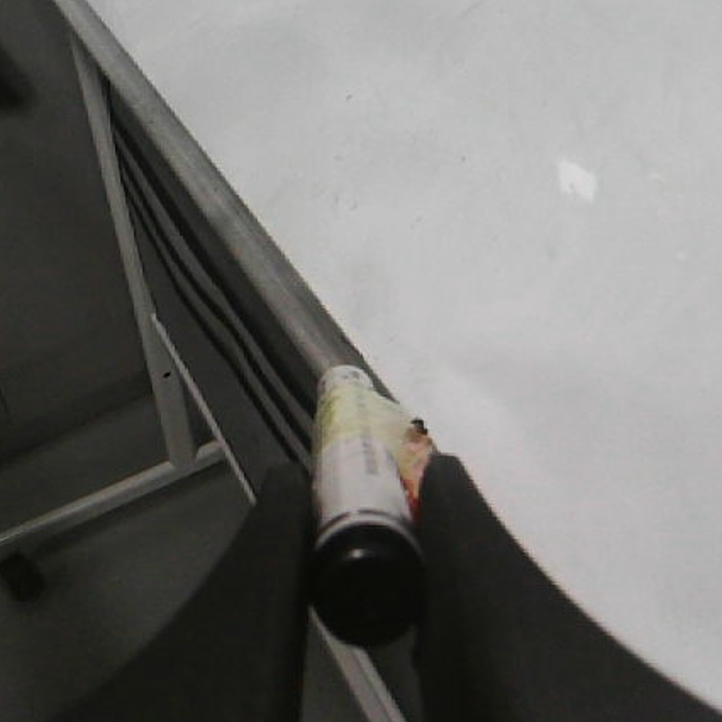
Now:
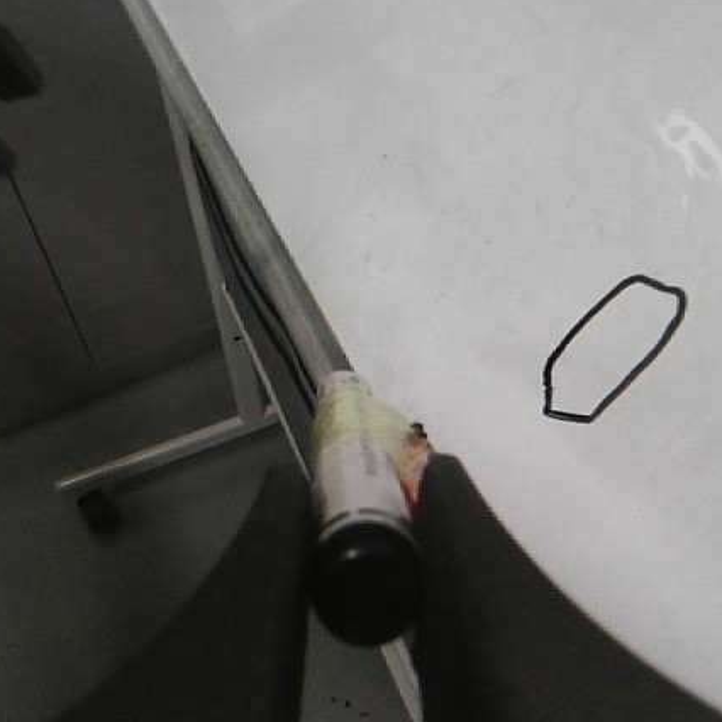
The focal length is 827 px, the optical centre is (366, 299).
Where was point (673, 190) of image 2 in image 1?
[653, 74]
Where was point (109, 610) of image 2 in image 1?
[36, 681]
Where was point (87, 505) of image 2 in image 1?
[6, 571]
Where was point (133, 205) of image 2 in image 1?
[52, 244]
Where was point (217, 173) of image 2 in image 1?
[166, 147]
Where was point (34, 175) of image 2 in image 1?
out of view
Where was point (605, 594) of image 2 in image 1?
[619, 474]
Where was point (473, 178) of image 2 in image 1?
[445, 102]
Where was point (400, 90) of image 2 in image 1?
[361, 33]
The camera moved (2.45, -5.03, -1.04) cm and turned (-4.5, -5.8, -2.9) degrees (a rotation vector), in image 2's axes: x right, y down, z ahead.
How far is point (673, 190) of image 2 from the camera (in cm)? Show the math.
In image 1: (653, 74)
Lens distortion: small
With the camera's turn undone = (653, 74) rotated by (4.5, 5.8, 2.9) degrees = (773, 9)
Shift in y = 9 - 190 = -181 px
Pixels from centre = 9 - 299 = -290 px
Depth = (focal length * move down - pixels from centre * move ahead) / shift = (827 * (-5.03) - (-290) * (-1.04)) / (-181) = (-4159.81 - 301.6) / (-181) = -4461.41 / (-181) = 24.6 cm
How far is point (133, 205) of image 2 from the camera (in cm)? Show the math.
In image 1: (52, 244)
Lens distortion: small
With the camera's turn undone = (52, 244) rotated by (4.5, 5.8, 2.9) degrees = (147, 168)
Shift in y = 168 - 205 = -37 px
Pixels from centre = 168 - 299 = -131 px
Depth = (focal length * move down - pixels from centre * move ahead) / shift = (827 * (-5.03) - (-131) * (-1.04)) / (-37) = (-4159.81 - 136.24) / (-37) = -4296.05 / (-37) = 116.1 cm
